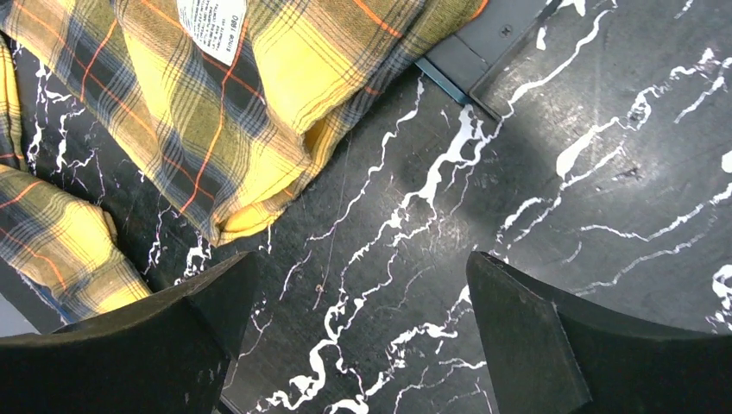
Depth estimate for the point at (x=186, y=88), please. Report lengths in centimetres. 27.0 cm.
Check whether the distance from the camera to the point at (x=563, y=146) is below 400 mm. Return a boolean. True
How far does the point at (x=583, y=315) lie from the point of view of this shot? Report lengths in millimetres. 80 mm.
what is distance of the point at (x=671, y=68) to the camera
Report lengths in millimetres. 179 mm.
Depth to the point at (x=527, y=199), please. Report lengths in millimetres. 215 mm.
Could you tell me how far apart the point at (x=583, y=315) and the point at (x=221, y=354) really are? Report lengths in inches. 3.9 in.
